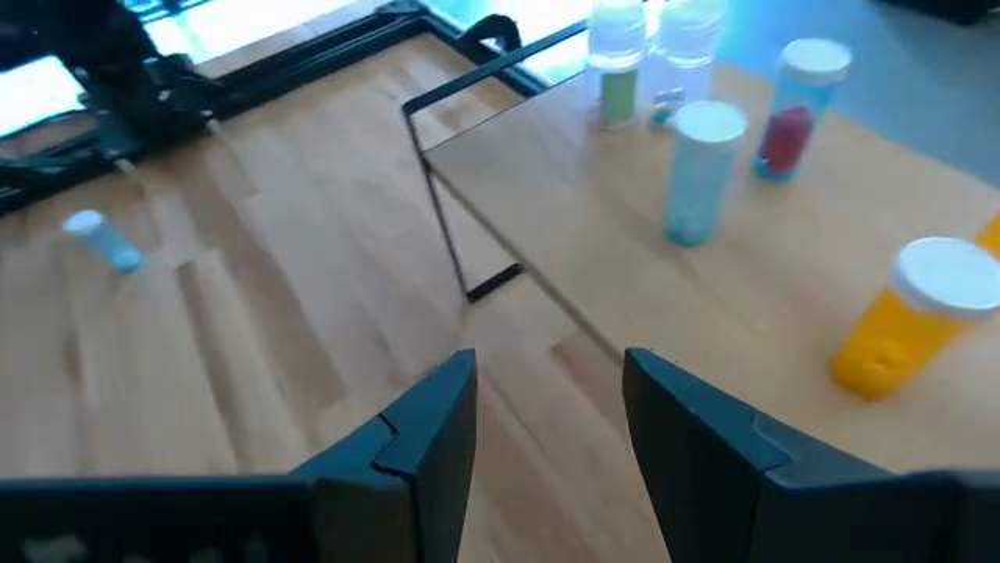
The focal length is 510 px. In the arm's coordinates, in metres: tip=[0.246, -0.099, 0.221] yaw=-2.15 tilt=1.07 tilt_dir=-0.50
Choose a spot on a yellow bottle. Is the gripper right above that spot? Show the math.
Yellow bottle: pixel (939, 297)
Where the gripper would land: below the picture
Error right in the picture ≈ 0.105 m
Error up in the picture ≈ 0.029 m
Picture right, in the arm's axes = (cos(yaw), sin(yaw)) = (cos(-2.15), sin(-2.15)) = (-0.547, -0.837)
Picture up, in the arm's axes = (-sin(yaw), cos(yaw)) = (0.837, -0.547)
Move = error right × picture right + error up × picture up = 0.105 × (-0.547, -0.837) + 0.029 × (0.837, -0.547) = (-0.033, -0.104) m
Target = tip + move = (0.246, -0.099) + (-0.033, -0.104) = (0.213, -0.203) m
Distance to move = √((-0.033)² + (-0.104)²) = 0.109 m
Lined up (within 0.02 m)? 0.109 ≥ 0.02, so no
